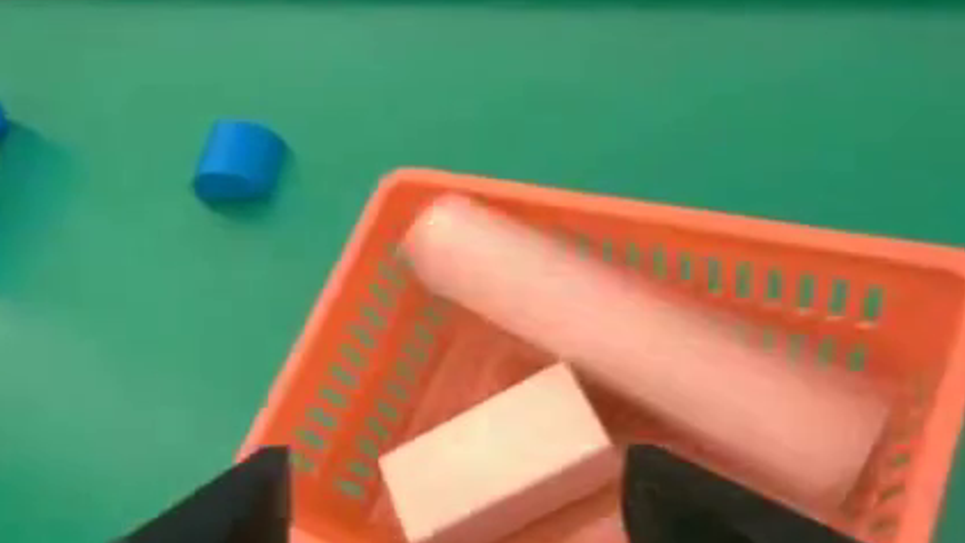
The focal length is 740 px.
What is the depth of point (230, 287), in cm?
31.1
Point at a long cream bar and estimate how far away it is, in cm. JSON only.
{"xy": [654, 340], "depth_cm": 19.2}
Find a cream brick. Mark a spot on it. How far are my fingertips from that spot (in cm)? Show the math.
Where the fingertips would meet: pixel (453, 470), depth: about 10.9 cm
Cream brick: pixel (498, 457), depth: about 19.5 cm
Ahead = object depth - fingertip depth = 19.5 - 10.9 = 8.6 cm
Right of the fingertips: about 2.0 cm
Down from the fingertips: about 1.1 cm
Distance = sqrt(ahead^2 + right^2 + down^2) = sqrt(8.6^2 + 2.0^2 + 1.1^2) = 8.9 cm
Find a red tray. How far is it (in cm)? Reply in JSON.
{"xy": [402, 301], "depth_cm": 23.0}
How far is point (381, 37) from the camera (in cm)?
34.0
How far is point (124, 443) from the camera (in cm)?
29.8
